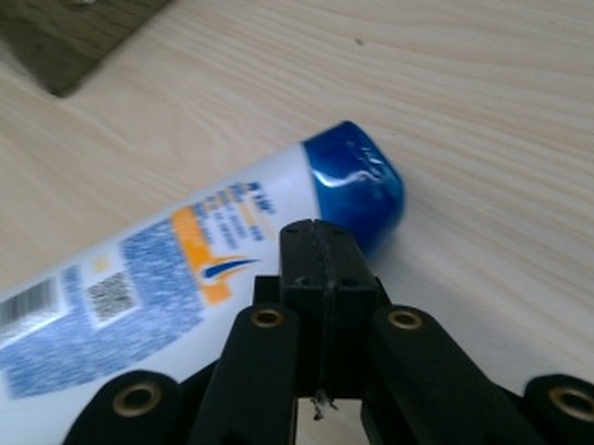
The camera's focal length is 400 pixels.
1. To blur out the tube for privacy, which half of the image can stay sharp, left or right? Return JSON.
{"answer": "right"}
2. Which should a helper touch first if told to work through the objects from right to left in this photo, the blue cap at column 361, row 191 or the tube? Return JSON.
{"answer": "the blue cap"}
